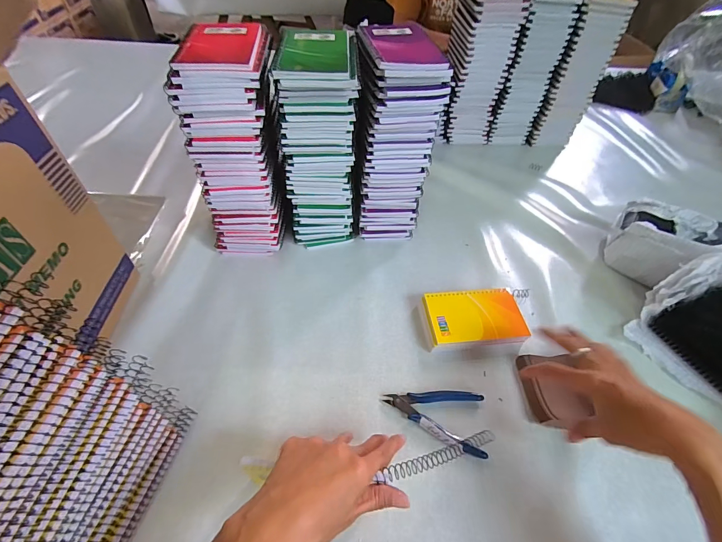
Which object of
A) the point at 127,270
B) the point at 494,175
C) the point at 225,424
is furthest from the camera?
the point at 494,175

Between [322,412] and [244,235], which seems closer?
[322,412]

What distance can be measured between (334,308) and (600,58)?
2.350 ft

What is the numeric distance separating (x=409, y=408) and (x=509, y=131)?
0.682 metres

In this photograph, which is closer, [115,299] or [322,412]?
[322,412]

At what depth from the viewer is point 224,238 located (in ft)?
1.747

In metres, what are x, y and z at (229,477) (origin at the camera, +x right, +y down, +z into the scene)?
(-0.135, 0.212, 0.353)

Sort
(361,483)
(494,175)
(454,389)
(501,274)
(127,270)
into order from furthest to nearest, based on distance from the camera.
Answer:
(494,175) → (501,274) → (127,270) → (454,389) → (361,483)

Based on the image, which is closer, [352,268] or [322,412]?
[322,412]

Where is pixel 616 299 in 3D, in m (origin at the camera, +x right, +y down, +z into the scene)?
(0.396, 0.044, 0.532)

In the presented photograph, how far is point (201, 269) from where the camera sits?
0.534 m

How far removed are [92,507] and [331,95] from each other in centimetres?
45.6

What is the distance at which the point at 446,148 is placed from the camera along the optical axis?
0.797m

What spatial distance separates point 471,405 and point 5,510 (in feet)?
1.354

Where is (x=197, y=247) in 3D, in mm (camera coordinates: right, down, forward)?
(-269, -39, 565)

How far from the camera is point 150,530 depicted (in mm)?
327

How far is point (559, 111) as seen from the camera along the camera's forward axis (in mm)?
750

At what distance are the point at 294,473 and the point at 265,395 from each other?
0.540 ft

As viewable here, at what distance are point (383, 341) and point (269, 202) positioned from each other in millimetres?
253

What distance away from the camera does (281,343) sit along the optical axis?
18.42 inches

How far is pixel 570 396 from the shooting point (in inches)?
15.62

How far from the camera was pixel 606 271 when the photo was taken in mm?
561

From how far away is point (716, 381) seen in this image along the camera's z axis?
44.9 cm
